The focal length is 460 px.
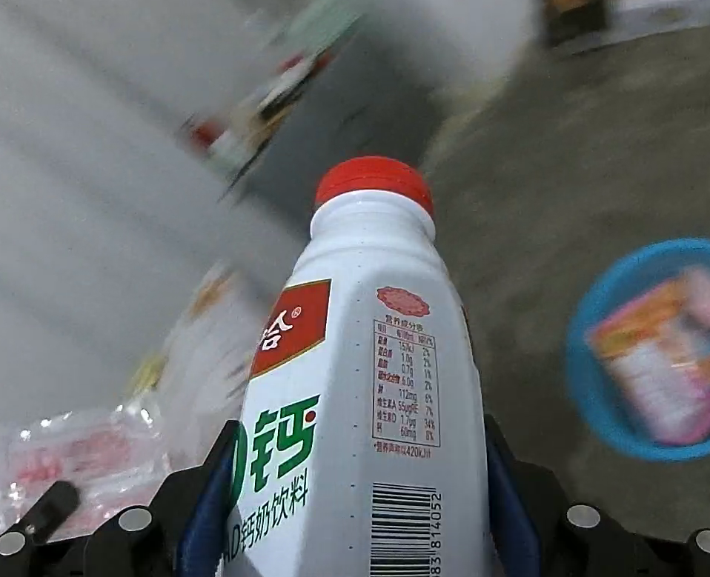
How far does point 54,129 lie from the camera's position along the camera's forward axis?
95.0 cm

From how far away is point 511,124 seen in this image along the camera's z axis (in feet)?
3.666

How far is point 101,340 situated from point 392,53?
1.175 metres

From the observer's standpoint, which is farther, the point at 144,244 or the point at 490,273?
the point at 144,244

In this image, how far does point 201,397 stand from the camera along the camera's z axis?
507 mm

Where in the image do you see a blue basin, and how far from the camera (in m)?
(582, 342), 0.494 m

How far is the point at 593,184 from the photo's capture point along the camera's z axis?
2.737 ft

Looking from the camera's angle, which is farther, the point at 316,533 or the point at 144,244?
the point at 144,244

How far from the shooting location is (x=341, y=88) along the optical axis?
1.147 m

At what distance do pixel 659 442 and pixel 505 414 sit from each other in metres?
0.390

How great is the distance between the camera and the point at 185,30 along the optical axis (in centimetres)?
114.7

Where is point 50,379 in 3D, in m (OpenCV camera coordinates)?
(-0.912, 0.255, 1.120)

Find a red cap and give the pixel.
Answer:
(373, 184)

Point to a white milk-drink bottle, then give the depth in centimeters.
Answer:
[357, 459], 8.0 centimeters

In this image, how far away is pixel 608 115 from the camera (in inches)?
34.68

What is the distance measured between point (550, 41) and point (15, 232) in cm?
151.9

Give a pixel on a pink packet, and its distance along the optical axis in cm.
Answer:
[677, 355], 40.4 cm

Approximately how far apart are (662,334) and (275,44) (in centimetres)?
124.5

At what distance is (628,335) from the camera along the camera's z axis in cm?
45.6

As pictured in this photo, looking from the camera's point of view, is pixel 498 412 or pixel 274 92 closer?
pixel 498 412

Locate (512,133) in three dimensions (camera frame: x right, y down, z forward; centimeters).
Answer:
(40.8, -41.0, 109.7)
